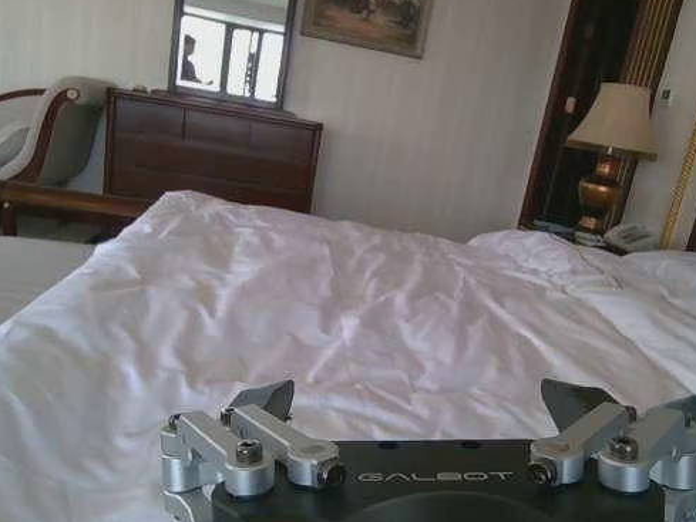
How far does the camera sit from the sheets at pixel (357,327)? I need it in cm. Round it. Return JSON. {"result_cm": 92}
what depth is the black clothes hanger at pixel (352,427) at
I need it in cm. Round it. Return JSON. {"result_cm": null}
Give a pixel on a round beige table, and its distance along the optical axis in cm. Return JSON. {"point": null, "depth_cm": null}
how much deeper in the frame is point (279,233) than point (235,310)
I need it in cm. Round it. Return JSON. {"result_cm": 57}
